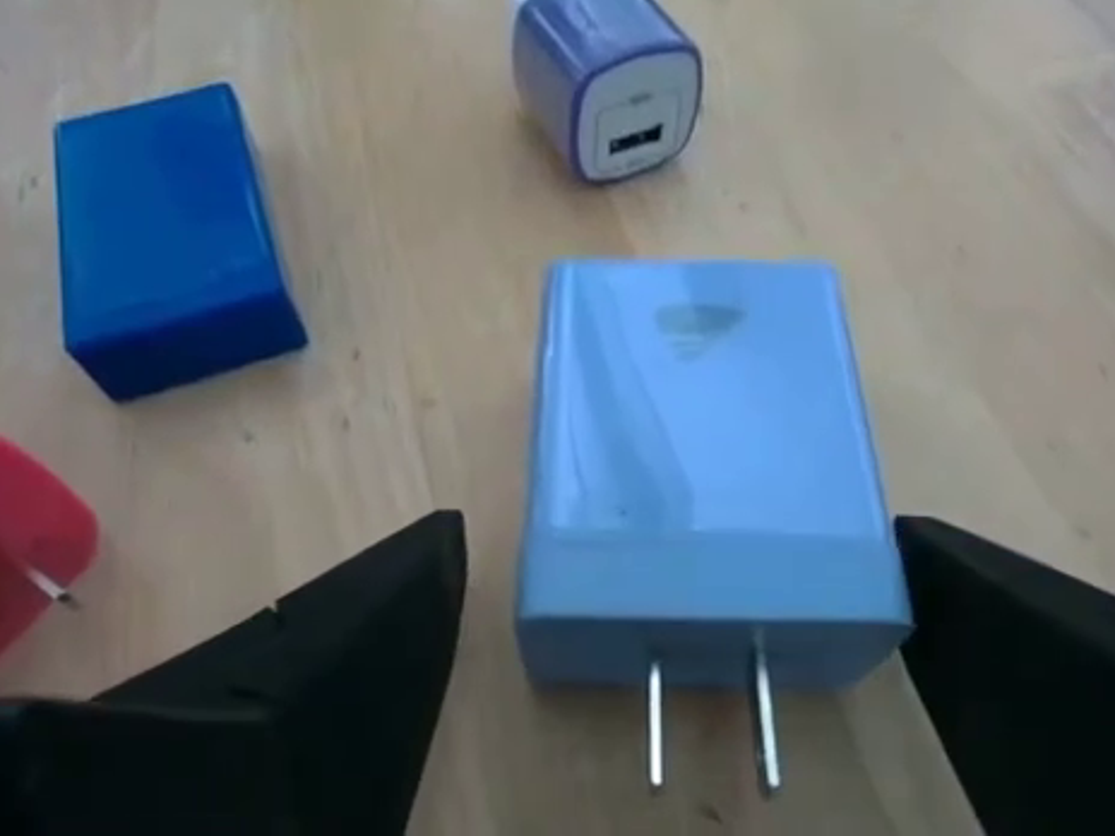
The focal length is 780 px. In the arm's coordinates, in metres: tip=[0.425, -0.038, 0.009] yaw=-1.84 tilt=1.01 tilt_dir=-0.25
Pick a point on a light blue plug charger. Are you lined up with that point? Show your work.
Light blue plug charger: at (700, 455)
Where the gripper would land if lowered vertically: (670, 536)
Gap right in the image ≈ 0.003 m
Gap up in the image ≈ 0.001 m
Image right, in the arm's axes = (cos(yaw), sin(yaw)) = (cos(-1.84), sin(-1.84)) = (-0.266, -0.964)
Image up, in the arm's axes = (-sin(yaw), cos(yaw)) = (0.964, -0.266)
Move = gap right · image right + gap up · image up = 0.003 · (-0.266, -0.964) + 0.001 · (0.964, -0.266) = (0.000, -0.003) m
New position = tip + move = (0.425, -0.038) + (0.000, -0.003) = (0.425, -0.041) m
Length of the move = √(0.000² + (-0.003)²) = 0.003 m
Lined up (within 0.02 m)? 0.003 < 0.02, so yes
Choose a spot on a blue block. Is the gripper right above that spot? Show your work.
Blue block: at (171, 239)
Where the gripper would land if lowered vertically: (670, 536)
Gap right in the image ≈ -0.082 m
Gap up in the image ≈ 0.050 m
Image right, in the arm's axes = (cos(yaw), sin(yaw)) = (cos(-1.84), sin(-1.84)) = (-0.266, -0.964)
Image up, in the arm's axes = (-sin(yaw), cos(yaw)) = (0.964, -0.266)
Move = gap right · image right + gap up · image up = -0.082 · (-0.266, -0.964) + 0.050 · (0.964, -0.266) = (0.070, 0.066) m
New position = tip + move = (0.425, -0.038) + (0.070, 0.066) = (0.495, 0.028) m
Length of the move = √(0.070² + 0.066²) = 0.096 m
Lined up (within 0.02 m)? 0.096 ≥ 0.02, so no
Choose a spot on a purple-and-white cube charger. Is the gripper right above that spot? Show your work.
Purple-and-white cube charger: at (604, 70)
Where the gripper would land if lowered vertically: (670, 536)
Gap right in the image ≈ -0.009 m
Gap up in the image ≈ 0.083 m
Image right, in the arm's axes = (cos(yaw), sin(yaw)) = (cos(-1.84), sin(-1.84)) = (-0.266, -0.964)
Image up, in the arm's axes = (-sin(yaw), cos(yaw)) = (0.964, -0.266)
Move = gap right · image right + gap up · image up = -0.009 · (-0.266, -0.964) + 0.083 · (0.964, -0.266) = (0.082, -0.013) m
New position = tip + move = (0.425, -0.038) + (0.082, -0.013) = (0.507, -0.051) m
Length of the move = √(0.082² + (-0.013)²) = 0.083 m
Lined up (within 0.02 m)? 0.083 ≥ 0.02, so no
